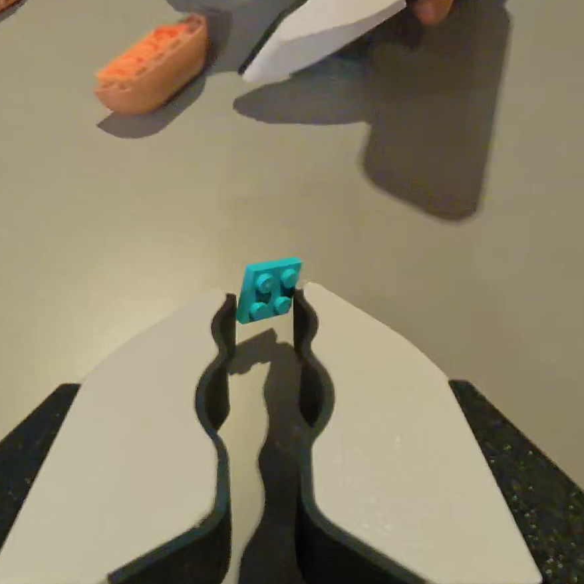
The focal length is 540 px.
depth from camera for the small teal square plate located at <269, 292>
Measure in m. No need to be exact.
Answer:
It's 0.14 m away.
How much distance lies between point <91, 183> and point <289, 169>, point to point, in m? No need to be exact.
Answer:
My estimate is 0.07 m.
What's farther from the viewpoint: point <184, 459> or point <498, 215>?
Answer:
My answer is point <498, 215>.
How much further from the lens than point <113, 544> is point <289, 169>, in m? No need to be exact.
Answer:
Roughly 0.13 m.
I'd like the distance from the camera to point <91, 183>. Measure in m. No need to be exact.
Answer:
Depth: 0.17 m.
